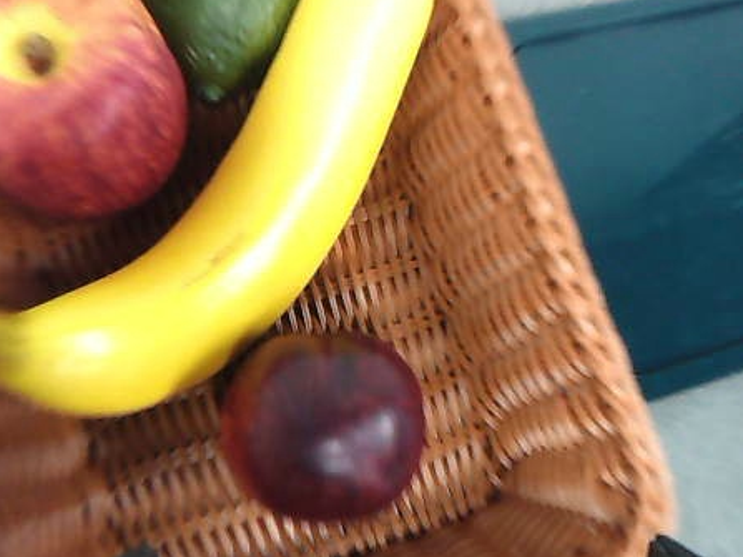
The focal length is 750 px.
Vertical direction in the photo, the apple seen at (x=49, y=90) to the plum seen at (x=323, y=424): down.
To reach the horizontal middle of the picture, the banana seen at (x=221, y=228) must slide right.
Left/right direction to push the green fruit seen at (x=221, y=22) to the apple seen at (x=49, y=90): left.
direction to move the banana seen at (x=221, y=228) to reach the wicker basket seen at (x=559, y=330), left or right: right
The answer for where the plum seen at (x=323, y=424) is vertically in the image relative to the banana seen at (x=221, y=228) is down.
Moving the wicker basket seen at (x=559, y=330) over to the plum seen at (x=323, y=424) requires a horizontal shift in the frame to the left.
